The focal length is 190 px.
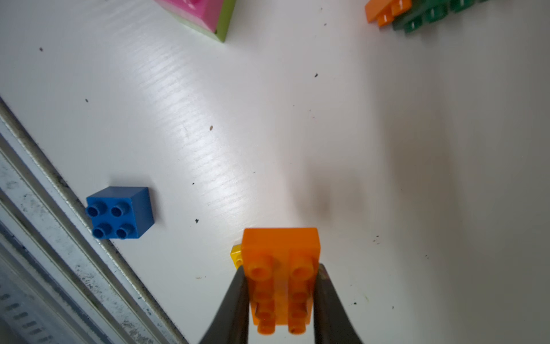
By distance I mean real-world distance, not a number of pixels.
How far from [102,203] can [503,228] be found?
0.35m

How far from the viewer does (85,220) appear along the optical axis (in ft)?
0.54

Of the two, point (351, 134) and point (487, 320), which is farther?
point (487, 320)

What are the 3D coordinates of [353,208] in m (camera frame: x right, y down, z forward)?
(0.068, 0.033, 0.173)

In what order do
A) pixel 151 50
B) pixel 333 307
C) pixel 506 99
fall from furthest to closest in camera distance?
pixel 506 99 > pixel 151 50 > pixel 333 307

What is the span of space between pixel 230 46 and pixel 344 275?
213mm

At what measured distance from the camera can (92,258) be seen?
174 millimetres

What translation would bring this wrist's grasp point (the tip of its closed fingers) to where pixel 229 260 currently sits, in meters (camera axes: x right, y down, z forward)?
(-0.046, 0.029, 0.086)

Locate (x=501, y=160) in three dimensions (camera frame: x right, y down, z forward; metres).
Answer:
(0.196, -0.007, 0.168)

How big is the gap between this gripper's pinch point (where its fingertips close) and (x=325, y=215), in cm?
9.0

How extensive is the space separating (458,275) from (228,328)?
0.26 m

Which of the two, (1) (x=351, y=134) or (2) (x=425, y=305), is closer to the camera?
(1) (x=351, y=134)

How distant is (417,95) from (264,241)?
0.508 ft

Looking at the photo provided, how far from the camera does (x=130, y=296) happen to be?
187 mm

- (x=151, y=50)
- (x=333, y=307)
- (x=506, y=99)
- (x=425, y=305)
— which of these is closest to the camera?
(x=333, y=307)

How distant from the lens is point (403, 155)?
0.531ft

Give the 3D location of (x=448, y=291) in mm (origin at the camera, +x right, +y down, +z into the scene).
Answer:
(185, 123, 209)

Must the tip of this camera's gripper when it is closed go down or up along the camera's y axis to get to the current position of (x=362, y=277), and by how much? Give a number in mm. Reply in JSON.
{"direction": "down", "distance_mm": 53}

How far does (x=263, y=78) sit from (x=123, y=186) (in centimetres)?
13.8

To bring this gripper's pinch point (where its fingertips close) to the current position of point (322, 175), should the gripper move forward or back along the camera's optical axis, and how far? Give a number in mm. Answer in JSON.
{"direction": "forward", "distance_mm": 67}

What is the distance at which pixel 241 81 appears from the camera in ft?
0.45

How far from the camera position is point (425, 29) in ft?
0.45

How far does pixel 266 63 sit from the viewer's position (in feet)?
0.45

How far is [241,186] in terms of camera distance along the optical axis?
161mm

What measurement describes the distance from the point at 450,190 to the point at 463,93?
0.253ft

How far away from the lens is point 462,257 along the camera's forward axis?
0.20 meters

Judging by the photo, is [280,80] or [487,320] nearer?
[280,80]
